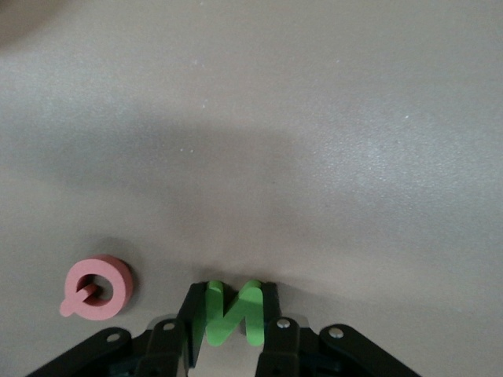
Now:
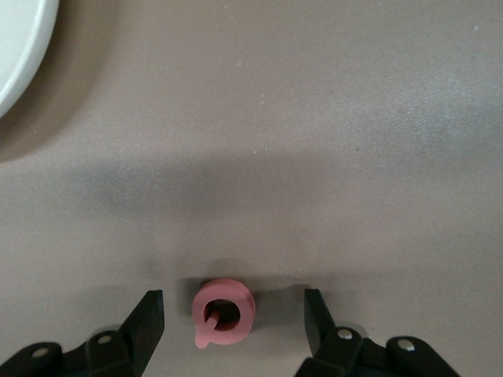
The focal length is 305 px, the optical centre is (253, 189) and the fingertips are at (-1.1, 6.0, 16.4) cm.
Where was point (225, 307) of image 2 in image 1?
[101, 283]
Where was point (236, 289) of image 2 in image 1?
[116, 269]
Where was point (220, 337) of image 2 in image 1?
[87, 310]
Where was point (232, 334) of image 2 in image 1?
[100, 310]
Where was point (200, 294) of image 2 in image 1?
[80, 264]
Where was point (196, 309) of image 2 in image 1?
[72, 277]
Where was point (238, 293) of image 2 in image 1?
[117, 274]
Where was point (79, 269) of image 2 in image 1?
out of view
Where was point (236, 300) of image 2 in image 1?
[112, 279]
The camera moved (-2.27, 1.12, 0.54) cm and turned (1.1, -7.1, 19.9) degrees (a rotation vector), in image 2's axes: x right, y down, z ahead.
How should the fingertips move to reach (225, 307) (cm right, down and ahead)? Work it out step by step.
In image 1: (101, 283)
Lens distortion: small
With the camera's turn undone = (101, 283) rotated by (-1.1, 7.1, -19.9) degrees = (184, 323)
Parallax in x = 184 - 225 = -41 px
Pixels from centre = 184 - 253 = -69 px
Depth = (focal length × move right - pixels from centre × move ahead) / parallax = (305 × (-2.27) - (-69) × 0.54) / (-41) = (-692.35 - (-37.26)) / (-41) = -655.09 / (-41) = 16.0 cm
Right of the camera = (x - centre x) × depth / focal length = (225 - 253) × 16.0 / 305 = -1.5 cm
Down from the camera = (y - centre y) × depth / focal length = (307 - 189) × 16.0 / 305 = 6.2 cm
From the fingertips = (right, down, depth) - fingertips = (-1.5, 6.2, 16.0) - (-1.1, 6.0, 16.4) = (-0.4, 0.2, -0.4) cm
Between the fingers? yes
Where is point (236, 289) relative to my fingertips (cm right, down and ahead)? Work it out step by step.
In image 1: (116, 269)
Lens distortion: small
With the camera's turn undone = (116, 269) rotated by (-1.1, 7.1, -19.9) degrees = (192, 306)
Parallax in x = 192 - 236 = -44 px
Pixels from centre = 192 - 253 = -61 px
Depth = (focal length × move right - pixels from centre × move ahead) / parallax = (305 × (-2.27) - (-61) × 0.54) / (-44) = (-692.35 - (-32.94)) / (-44) = -659.41 / (-44) = 15.0 cm
Right of the camera = (x - centre x) × depth / focal length = (236 - 253) × 15.0 / 305 = -0.8 cm
Down from the camera = (y - centre y) × depth / focal length = (289 - 189) × 15.0 / 305 = 4.9 cm
From the fingertips = (right, down, depth) - fingertips = (-0.8, 4.9, 15.0) - (-1.1, 6.0, 16.4) = (0.3, -1.1, -1.4) cm
Between the fingers? maybe
